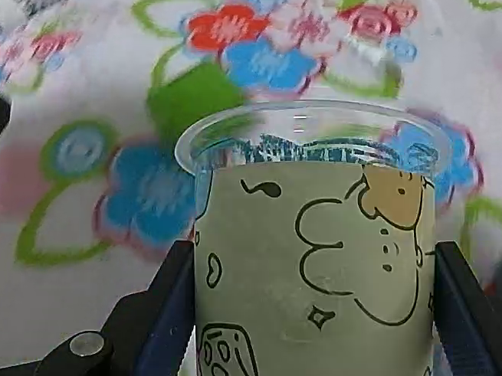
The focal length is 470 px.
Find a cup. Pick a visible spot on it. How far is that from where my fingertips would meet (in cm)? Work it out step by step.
Where the fingertips would meet: at (318, 262), depth: about 12.9 cm
Cup: at (311, 195), depth: about 9.5 cm
Forward = object depth - fingertip depth = 9.5 - 12.9 = -3.4 cm
Right of the fingertips: about -0.2 cm
Down from the fingertips: about -2.4 cm
Distance = sqrt(forward^2 + right^2 + down^2) = sqrt((-3.4)^2 + (-0.2)^2 + (-2.4)^2) = 4.2 cm
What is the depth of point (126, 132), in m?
0.300
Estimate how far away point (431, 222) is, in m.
0.109
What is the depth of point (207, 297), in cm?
9.7
